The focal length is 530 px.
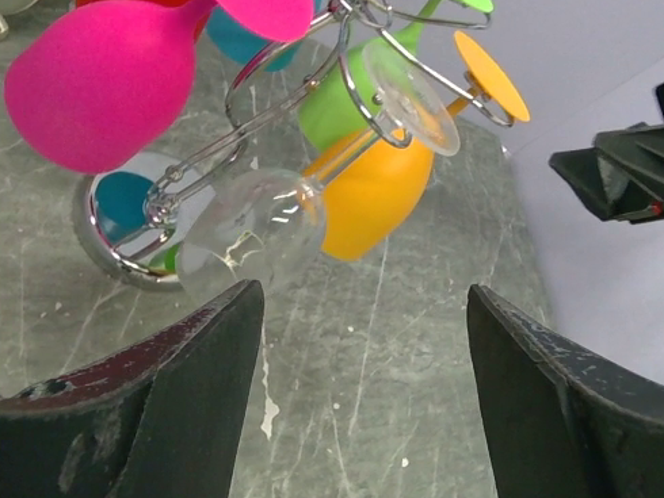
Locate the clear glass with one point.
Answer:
[256,223]

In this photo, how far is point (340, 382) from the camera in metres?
0.59

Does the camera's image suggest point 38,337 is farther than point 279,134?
No

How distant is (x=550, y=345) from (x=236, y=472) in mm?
437

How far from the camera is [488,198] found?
968 mm

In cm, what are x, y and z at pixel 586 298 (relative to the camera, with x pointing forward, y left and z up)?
(93.1, -46.0, -9.0)

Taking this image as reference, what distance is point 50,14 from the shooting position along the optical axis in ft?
1.84

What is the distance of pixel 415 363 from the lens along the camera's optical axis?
667 mm

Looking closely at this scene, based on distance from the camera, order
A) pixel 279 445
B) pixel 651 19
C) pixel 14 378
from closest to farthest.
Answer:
pixel 14 378, pixel 279 445, pixel 651 19

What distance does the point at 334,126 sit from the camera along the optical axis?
43.5 centimetres

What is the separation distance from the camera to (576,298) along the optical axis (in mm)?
947

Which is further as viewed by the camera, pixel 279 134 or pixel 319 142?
pixel 279 134

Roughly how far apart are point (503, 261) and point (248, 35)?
63.1 cm

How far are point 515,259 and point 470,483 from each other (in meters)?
0.43

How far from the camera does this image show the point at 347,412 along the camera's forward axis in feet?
1.89

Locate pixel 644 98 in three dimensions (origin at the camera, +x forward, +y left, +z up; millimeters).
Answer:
(910, -568, 274)

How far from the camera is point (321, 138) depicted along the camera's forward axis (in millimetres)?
446

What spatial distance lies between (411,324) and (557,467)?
0.62 metres
